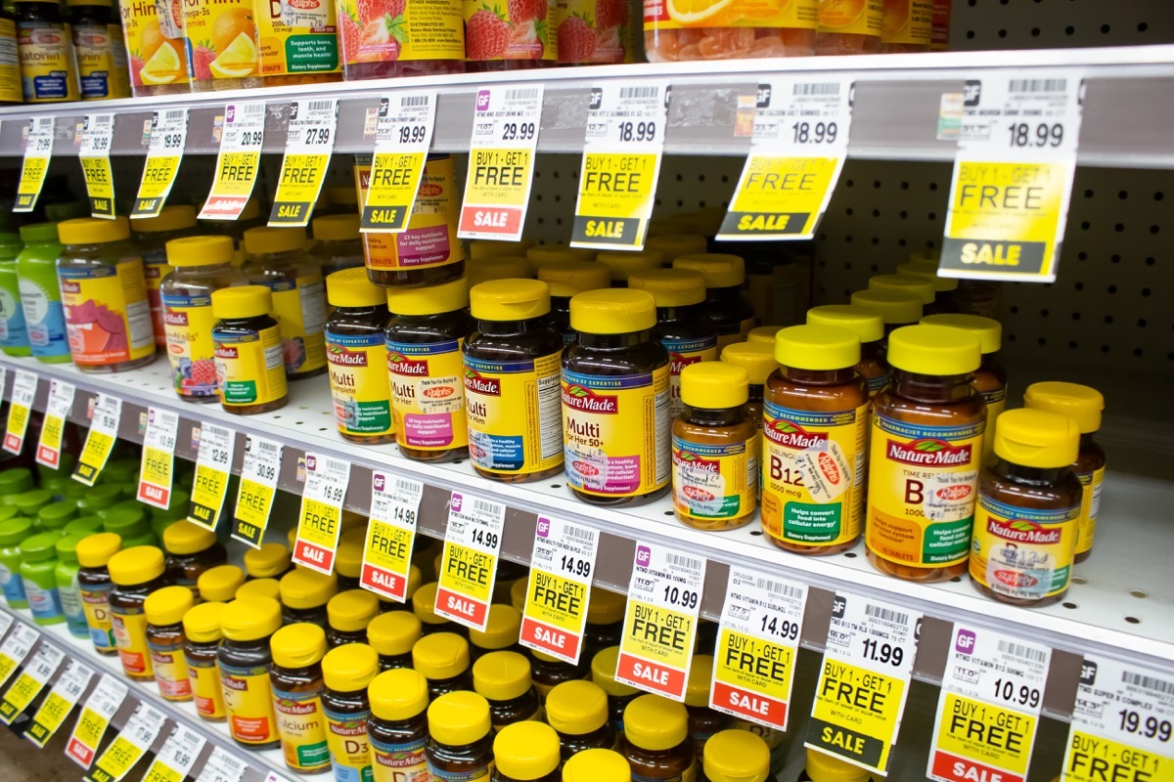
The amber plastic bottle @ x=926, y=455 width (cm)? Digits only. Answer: 5.2
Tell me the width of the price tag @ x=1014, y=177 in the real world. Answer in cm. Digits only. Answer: 4.9
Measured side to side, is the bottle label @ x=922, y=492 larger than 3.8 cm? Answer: yes
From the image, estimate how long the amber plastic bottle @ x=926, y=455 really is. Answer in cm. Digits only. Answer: 12.2
